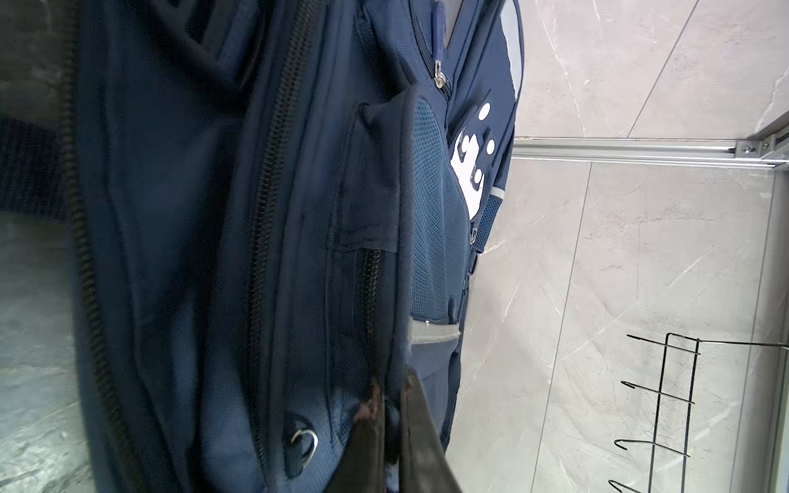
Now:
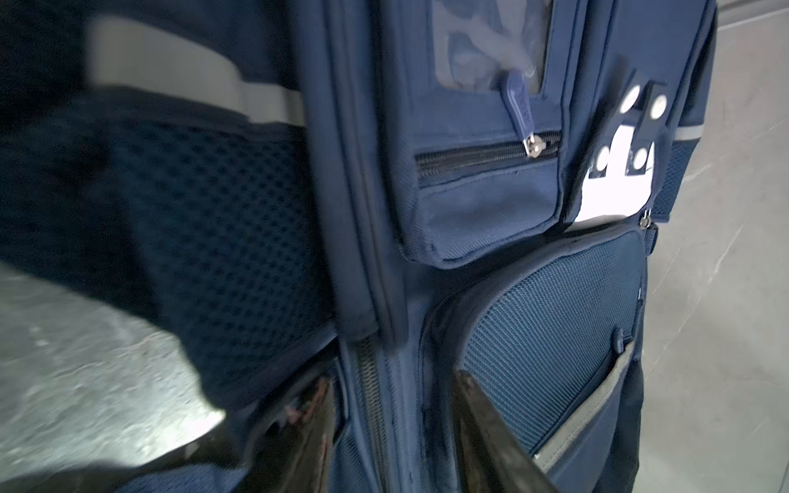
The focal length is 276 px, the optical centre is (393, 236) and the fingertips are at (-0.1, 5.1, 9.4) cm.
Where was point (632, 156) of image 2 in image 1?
[475, 169]
